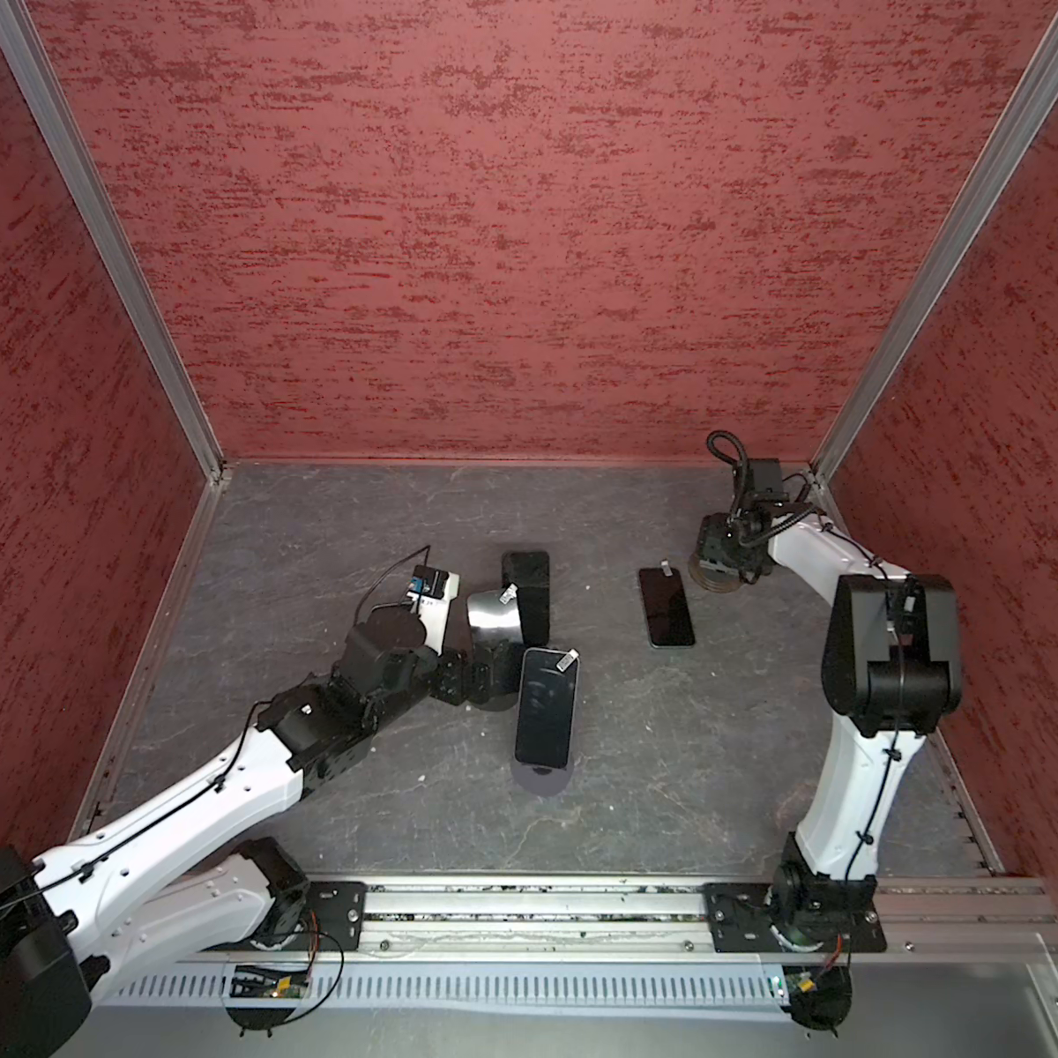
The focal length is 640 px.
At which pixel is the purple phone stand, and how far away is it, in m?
(543, 779), 0.860 m
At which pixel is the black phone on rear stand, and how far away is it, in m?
(532, 571), 0.938 m
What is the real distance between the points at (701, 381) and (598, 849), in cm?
76.2
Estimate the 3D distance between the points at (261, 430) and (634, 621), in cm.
77.1
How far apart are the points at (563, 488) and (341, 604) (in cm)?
45.7
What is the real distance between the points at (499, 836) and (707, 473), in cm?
76.8
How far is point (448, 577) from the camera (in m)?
0.689
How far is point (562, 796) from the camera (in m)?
0.848
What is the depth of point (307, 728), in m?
0.556
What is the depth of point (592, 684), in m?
0.950
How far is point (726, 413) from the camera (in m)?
1.175
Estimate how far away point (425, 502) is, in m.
1.178
